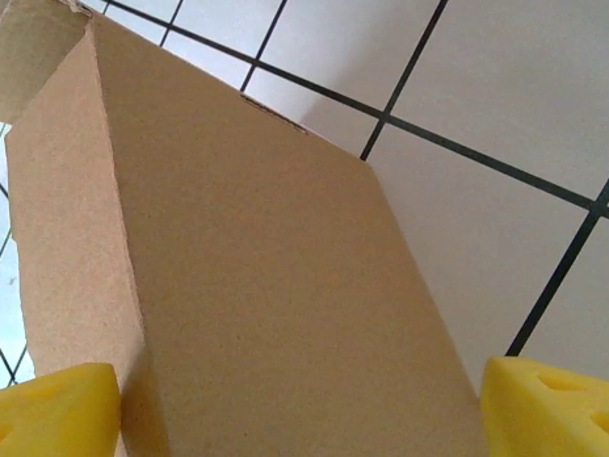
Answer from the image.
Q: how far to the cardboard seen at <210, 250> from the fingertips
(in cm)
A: approx 3.8 cm
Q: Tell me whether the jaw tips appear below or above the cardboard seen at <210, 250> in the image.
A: below
